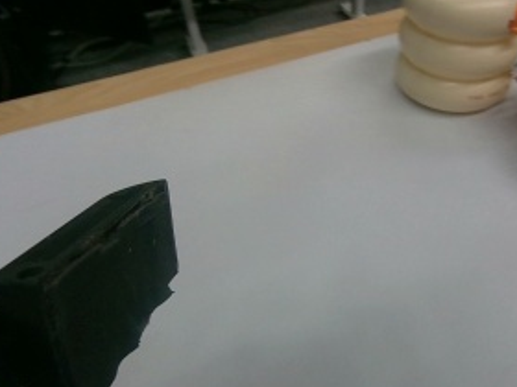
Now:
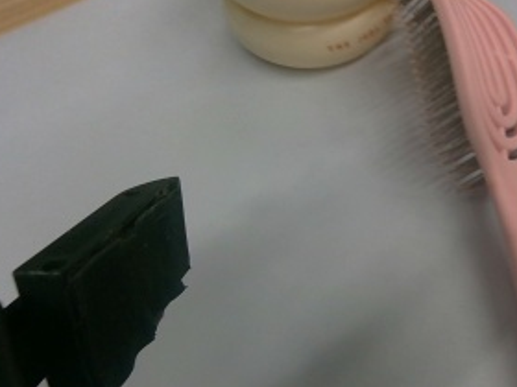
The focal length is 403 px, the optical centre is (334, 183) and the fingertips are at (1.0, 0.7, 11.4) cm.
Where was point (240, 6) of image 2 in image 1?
[412, 66]
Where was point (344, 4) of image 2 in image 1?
[483, 72]
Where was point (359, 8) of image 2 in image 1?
[491, 76]
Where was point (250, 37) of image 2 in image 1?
[413, 87]
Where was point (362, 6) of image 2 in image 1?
[493, 75]
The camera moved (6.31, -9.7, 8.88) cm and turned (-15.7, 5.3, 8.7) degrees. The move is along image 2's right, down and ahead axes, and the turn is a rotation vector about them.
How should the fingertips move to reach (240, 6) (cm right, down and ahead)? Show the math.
Same point in image 1: (412, 66)
Lens distortion: small
With the camera's turn undone = (412, 66) rotated by (15.7, -5.3, -8.7) degrees = (352, -74)
Disparity in x = 352 - 240 = 112 px
Pixels from centre = 352 - 334 = 18 px
Depth = (focal length * move right - pixels from centre * move ahead) / disparity = (403 * 6.31 - 18 * 8.88) / 112 = (2542.93 - 159.84) / 112 = 2383.09 / 112 = 21.3 cm
Right of the camera = (x - centre x) * depth / focal length = (240 - 334) * 21.3 / 403 = -5.0 cm
Down from the camera = (y - centre y) * depth / focal length = (6 - 183) * 21.3 / 403 = -9.4 cm
From the fingertips = (right, down, depth) - fingertips = (-5.0, -9.4, 21.3) - (1.0, 0.7, 11.4) = (-6.0, -10.1, 9.9) cm
Would closing now pinch that exact spot? no
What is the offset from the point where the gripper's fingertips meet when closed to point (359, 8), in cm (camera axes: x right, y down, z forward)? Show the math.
Same point in image 1: (491, 76)
Lens distortion: small
With the camera's turn undone = (491, 76) rotated by (15.7, -5.3, -8.7) degrees = (438, -72)
Disparity in y = -72 - 8 = -80 px
Pixels from centre = -72 - 183 = -255 px
Depth = (focal length * move down - pixels from centre * move ahead) / disparity = (403 * (-9.7) - (-255) * 8.88) / (-80) = (-3909.1 - (-2264.4)) / (-80) = -1644.7 / (-80) = 20.6 cm
Right of the camera = (x - centre x) * depth / focal length = (359 - 334) * 20.6 / 403 = 1.3 cm
Down from the camera = (y - centre y) * depth / focal length = (8 - 183) * 20.6 / 403 = -8.9 cm
From the fingertips = (right, down, depth) - fingertips = (1.3, -8.9, 20.6) - (1.0, 0.7, 11.4) = (0.3, -9.6, 9.2) cm
Would closing now pinch that exact spot? no
